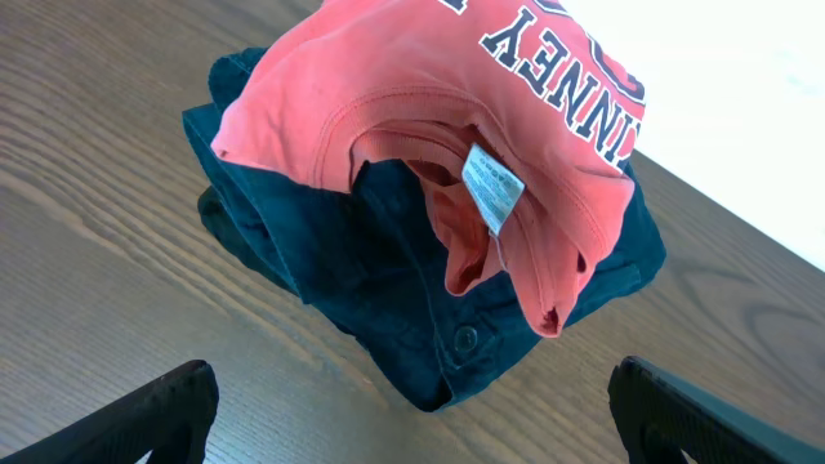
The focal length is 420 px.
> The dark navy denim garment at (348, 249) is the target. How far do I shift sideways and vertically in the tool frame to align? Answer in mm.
Left by 37 mm, down by 39 mm.
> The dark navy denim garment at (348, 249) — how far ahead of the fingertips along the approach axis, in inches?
Approx. 5.3 in.
